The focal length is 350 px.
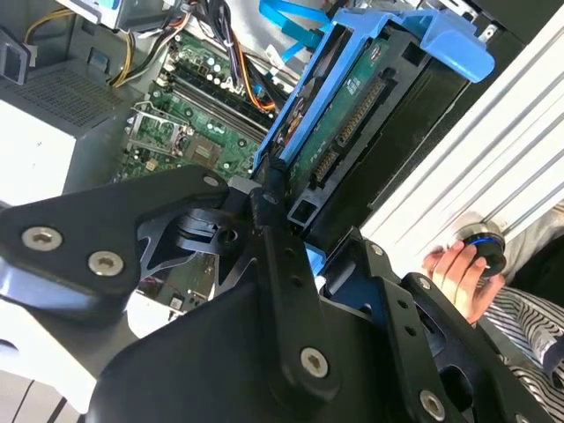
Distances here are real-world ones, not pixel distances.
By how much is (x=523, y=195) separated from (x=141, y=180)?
20.78 inches

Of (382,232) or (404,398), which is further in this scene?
(382,232)

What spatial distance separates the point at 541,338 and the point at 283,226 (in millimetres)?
775

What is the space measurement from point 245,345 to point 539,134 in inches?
19.69

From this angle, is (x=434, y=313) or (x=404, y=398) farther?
(x=434, y=313)

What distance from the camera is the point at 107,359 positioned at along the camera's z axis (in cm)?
6.3

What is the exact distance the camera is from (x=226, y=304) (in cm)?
7.8

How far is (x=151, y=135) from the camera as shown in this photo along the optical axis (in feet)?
1.484

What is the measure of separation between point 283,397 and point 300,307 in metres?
0.020

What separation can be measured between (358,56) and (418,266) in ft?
1.596

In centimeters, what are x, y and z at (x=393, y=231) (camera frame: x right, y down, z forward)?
(16.9, 3.4, 52.3)

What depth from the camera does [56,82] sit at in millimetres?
358

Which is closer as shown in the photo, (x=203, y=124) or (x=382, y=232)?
(x=203, y=124)

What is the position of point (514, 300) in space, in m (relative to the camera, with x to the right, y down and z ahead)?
(0.496, 0.196, 0.733)

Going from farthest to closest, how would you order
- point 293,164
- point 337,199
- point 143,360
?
point 293,164, point 337,199, point 143,360

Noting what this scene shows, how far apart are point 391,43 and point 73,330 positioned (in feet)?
0.380

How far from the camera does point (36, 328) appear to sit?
2.46 inches

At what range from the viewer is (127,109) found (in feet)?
1.313

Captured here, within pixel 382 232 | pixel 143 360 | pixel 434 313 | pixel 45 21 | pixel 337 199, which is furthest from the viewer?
pixel 382 232

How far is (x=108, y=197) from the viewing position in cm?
8.5

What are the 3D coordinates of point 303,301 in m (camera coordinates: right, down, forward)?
(0.005, 0.021, 0.079)

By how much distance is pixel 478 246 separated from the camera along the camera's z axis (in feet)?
1.587

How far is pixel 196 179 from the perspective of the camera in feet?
0.356
